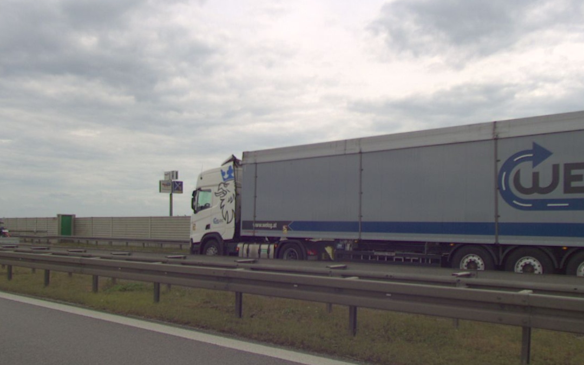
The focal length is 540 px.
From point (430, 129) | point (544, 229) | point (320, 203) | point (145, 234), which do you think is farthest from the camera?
point (145, 234)

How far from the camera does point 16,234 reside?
24.0 m

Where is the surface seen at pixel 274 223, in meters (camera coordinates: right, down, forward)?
(-0.57, 1.29, 17.46)

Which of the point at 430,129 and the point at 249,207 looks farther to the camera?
the point at 249,207

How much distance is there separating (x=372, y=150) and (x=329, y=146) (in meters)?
1.48

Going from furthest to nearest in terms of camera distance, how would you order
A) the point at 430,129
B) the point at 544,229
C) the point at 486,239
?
the point at 430,129 → the point at 486,239 → the point at 544,229

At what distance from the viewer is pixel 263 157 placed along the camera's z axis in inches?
723

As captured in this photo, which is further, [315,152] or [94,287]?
[315,152]

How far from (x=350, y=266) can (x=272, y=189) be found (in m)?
9.48

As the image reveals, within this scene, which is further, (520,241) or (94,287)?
(520,241)

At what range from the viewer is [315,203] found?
16.5 metres

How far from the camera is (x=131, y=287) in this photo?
11.7m

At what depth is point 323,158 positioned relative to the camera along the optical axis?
16389 mm

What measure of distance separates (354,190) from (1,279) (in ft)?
31.6

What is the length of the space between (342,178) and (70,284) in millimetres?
7923

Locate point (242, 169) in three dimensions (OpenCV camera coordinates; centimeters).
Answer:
(-174, -46, 1884)

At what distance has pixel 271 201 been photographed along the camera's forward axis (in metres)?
17.5

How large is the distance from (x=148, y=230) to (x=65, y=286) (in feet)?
86.8

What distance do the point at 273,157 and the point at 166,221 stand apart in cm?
2008

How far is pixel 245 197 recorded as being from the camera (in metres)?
18.3

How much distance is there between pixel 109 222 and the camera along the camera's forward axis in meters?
40.8

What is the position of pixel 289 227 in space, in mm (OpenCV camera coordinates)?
(-77, 1555, 19087)

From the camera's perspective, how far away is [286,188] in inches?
734
